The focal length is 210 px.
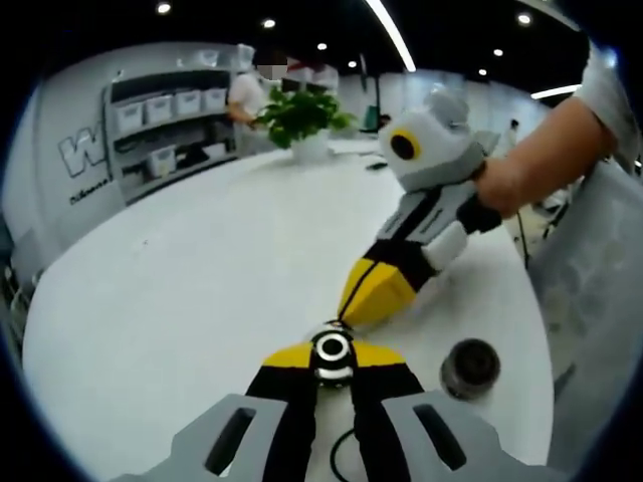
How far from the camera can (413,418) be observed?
0.150 ft

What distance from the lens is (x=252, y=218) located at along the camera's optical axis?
345 millimetres

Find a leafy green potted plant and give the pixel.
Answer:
(299, 114)

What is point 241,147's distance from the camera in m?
2.031

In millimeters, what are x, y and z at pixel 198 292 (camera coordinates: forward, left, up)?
(193, 138, -48)

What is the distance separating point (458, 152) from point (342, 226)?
196 mm

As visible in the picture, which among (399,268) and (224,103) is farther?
(224,103)

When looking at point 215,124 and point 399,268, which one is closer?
point 399,268

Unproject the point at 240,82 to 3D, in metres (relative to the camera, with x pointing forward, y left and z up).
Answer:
(1.169, 0.668, 1.251)

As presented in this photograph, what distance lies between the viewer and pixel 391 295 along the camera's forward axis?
0.420 feet

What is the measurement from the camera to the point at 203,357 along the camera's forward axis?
129mm

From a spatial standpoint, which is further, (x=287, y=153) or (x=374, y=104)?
(x=374, y=104)

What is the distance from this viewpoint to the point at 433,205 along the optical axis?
16.6cm

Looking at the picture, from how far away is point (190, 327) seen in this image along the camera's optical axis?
153mm

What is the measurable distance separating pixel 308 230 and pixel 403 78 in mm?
5415

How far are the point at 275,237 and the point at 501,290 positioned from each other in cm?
28.5

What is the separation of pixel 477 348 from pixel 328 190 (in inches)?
15.82

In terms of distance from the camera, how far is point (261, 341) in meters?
0.147

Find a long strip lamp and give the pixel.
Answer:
(392, 34)
